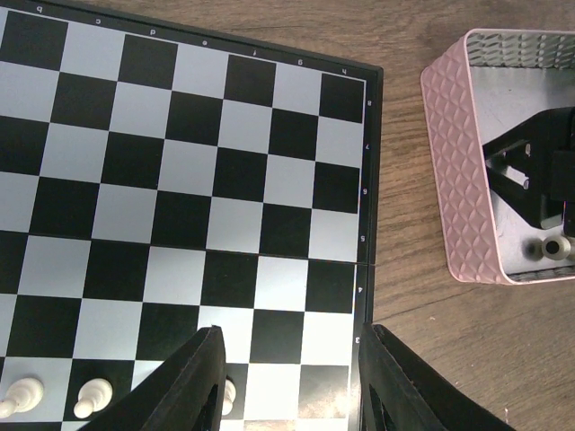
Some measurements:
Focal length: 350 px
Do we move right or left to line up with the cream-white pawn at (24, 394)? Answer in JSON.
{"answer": "left"}
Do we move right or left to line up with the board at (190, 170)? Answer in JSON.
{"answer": "left"}
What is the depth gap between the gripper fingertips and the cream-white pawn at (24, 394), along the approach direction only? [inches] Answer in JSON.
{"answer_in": 2.0}
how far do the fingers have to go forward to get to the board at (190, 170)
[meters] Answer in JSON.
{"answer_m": 0.133}
